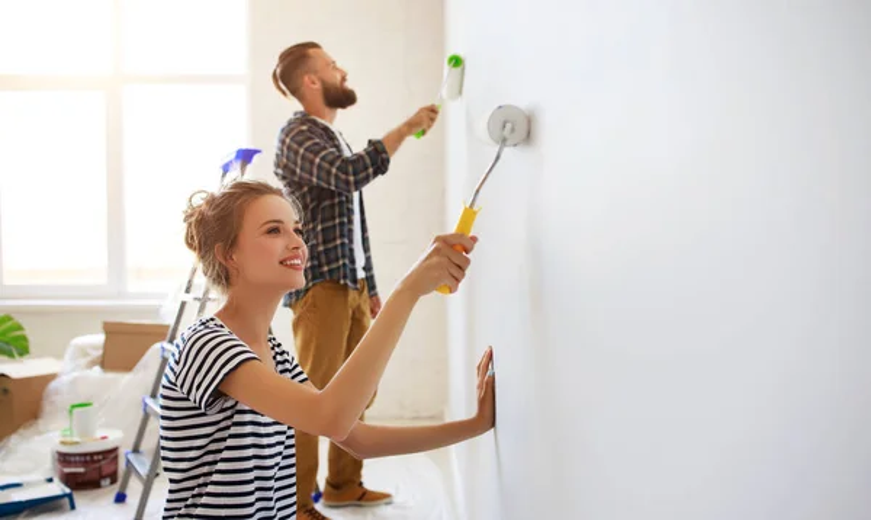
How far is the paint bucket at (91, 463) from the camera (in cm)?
314.3
